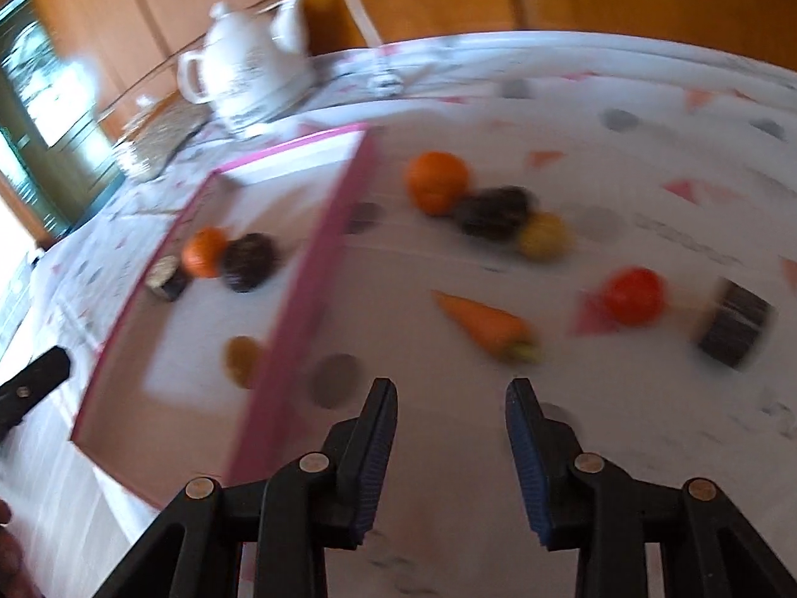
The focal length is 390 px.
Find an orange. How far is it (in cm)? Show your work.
Pixel: (435, 176)
Edge pixels: (438, 151), (438, 215)
Size in the image = 215 - 151 = 64 px
Actual size ≈ 4.0 cm
Depth = focal length * actual size / size in the image = 390 * 4.0 / 64 = 24.4 cm
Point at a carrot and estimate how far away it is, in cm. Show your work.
Pixel: (502, 333)
Edge pixels: (477, 343), (494, 308)
Size in the image = sqrt((494 - 477)^2 + (343 - 308)^2) = 39 px
Actual size ≈ 1.7 cm
Depth = focal length * actual size / size in the image = 390 * 1.7 / 39 = 17.0 cm
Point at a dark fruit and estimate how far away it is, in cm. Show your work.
Pixel: (495, 213)
Edge pixels: (454, 220), (531, 210)
Size in the image = sqrt((531 - 454)^2 + (220 - 210)^2) = 78 px
Actual size ≈ 4.1 cm
Depth = focal length * actual size / size in the image = 390 * 4.1 / 78 = 20.5 cm
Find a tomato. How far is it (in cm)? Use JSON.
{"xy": [636, 293], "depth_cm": 16.3}
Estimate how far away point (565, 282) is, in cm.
19.8
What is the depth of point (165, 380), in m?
0.211
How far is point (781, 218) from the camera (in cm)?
18.8
